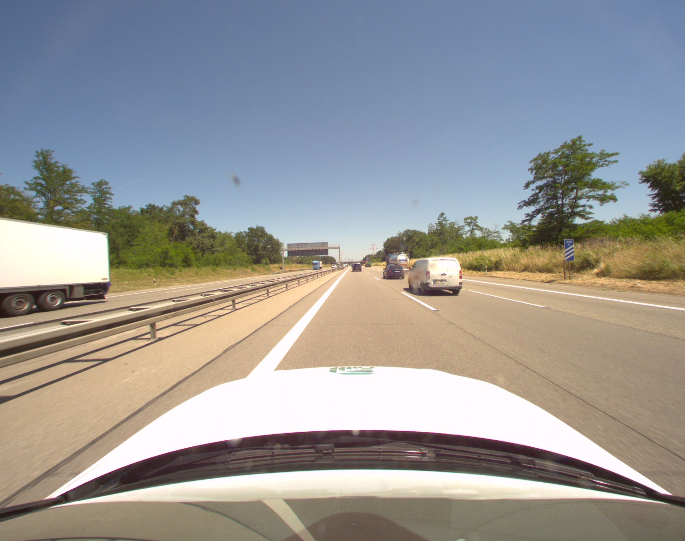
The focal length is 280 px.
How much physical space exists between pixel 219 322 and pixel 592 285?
65.4ft

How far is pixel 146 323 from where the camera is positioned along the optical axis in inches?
212

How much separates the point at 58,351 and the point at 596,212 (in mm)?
45272

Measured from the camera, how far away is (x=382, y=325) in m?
6.90

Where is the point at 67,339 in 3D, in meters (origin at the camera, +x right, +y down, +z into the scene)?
(-3.74, 0.93, 3.90)

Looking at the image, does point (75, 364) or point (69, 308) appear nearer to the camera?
point (75, 364)

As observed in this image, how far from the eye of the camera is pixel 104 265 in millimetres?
16263

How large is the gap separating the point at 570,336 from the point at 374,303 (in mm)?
6267

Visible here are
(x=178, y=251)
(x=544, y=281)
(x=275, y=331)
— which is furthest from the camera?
(x=178, y=251)

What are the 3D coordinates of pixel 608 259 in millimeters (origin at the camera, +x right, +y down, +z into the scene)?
(16656, -678, 16993)

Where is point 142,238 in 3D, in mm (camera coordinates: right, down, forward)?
(-33061, -5287, 46604)

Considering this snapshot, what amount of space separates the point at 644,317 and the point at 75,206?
60.9 metres

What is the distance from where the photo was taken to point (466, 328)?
6.49 m

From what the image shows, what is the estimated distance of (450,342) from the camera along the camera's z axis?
545 cm

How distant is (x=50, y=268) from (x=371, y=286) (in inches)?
658

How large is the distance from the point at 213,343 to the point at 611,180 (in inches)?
1756

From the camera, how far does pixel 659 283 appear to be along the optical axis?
13.5 m

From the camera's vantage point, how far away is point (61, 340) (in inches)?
151

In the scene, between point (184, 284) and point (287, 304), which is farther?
point (184, 284)

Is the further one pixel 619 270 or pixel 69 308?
pixel 619 270

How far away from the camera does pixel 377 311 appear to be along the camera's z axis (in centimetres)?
890

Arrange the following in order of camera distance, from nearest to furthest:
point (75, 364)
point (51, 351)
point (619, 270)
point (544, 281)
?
point (51, 351) < point (75, 364) < point (619, 270) < point (544, 281)

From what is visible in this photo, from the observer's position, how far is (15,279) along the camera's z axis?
12.0 m
